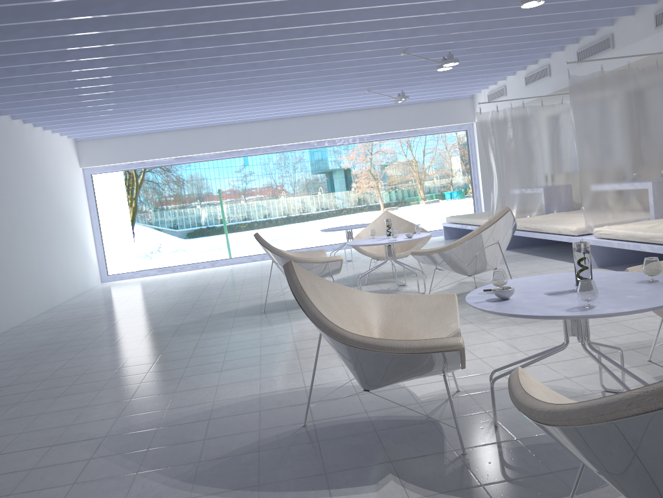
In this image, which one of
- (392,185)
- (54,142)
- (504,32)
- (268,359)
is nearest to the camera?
(268,359)

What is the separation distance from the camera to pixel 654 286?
2.14 m

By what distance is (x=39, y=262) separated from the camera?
7469 mm

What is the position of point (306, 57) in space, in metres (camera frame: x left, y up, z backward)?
(0.27, 2.08, -6.24)

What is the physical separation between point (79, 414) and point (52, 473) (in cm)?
75

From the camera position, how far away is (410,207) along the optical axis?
1229 centimetres

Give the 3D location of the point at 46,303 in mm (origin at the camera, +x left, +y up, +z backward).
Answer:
(3733, -716, -7515)

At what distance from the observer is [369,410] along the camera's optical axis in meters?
2.70

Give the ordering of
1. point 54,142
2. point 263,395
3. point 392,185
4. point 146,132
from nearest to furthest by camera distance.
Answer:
point 263,395, point 54,142, point 146,132, point 392,185

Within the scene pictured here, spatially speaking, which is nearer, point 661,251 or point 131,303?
point 661,251

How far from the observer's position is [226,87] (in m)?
7.18

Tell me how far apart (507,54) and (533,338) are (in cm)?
486

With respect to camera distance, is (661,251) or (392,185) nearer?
(661,251)

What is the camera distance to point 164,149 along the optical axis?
32.4ft

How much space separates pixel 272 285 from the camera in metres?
7.13

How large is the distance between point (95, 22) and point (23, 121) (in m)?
3.98

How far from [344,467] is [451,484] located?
0.42 meters

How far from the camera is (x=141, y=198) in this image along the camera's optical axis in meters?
11.6

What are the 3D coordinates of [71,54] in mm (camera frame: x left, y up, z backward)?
(2251, 1685, -4971)

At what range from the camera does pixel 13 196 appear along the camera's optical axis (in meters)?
6.98

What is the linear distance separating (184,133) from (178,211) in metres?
2.27

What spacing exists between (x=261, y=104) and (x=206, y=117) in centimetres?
113

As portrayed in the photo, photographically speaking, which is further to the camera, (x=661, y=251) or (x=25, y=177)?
(x=25, y=177)
